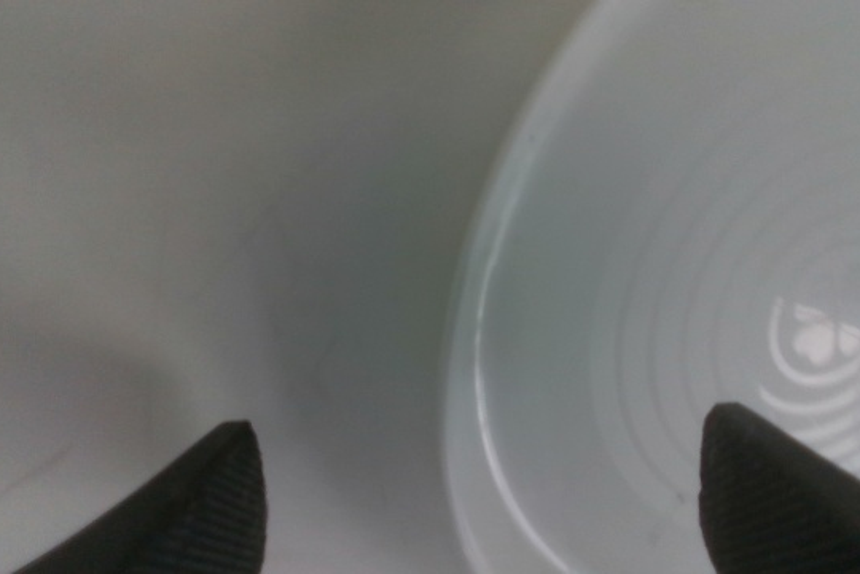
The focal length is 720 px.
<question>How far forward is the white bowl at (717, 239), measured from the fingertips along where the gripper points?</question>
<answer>Around 3.9 centimetres forward.</answer>
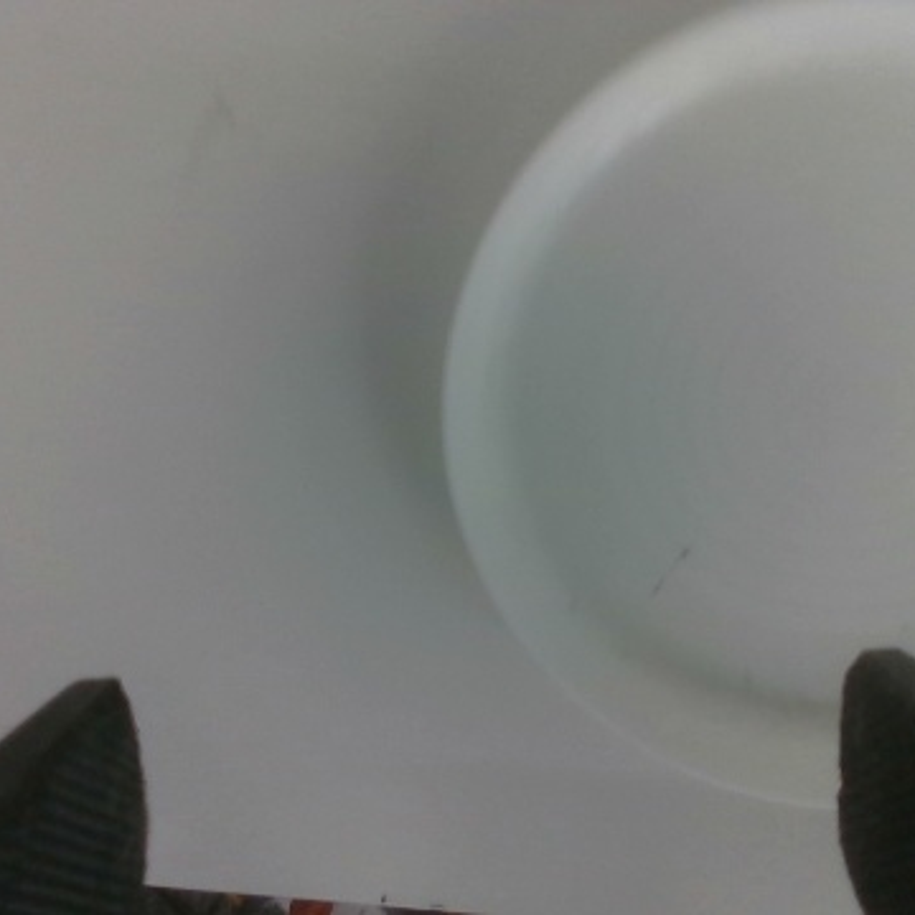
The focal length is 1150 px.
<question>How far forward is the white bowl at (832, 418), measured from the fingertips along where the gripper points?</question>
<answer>Around 15.5 centimetres forward.</answer>
